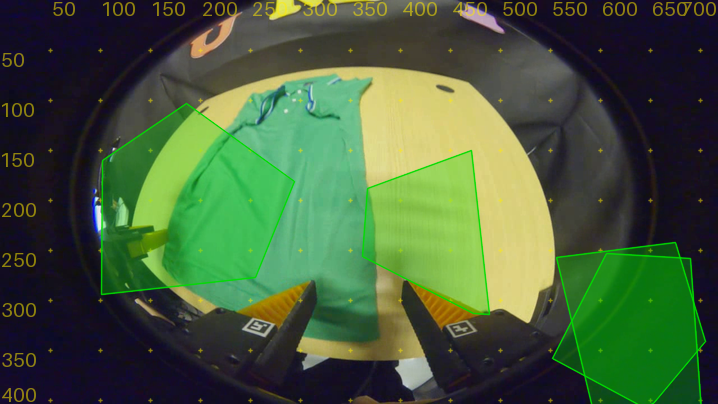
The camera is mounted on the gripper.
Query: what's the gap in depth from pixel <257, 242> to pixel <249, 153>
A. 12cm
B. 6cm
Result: B. 6cm
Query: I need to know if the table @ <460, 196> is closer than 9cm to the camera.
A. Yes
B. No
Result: B. No
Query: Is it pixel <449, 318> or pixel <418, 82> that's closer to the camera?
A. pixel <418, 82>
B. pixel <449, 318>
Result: B. pixel <449, 318>
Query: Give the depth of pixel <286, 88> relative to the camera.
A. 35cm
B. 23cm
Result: A. 35cm
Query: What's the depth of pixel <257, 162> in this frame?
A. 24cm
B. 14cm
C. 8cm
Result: A. 24cm
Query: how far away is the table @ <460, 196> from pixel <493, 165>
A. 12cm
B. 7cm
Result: A. 12cm
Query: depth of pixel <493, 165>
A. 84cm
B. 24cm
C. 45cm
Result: B. 24cm
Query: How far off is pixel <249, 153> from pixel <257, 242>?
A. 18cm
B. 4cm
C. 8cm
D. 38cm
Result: A. 18cm
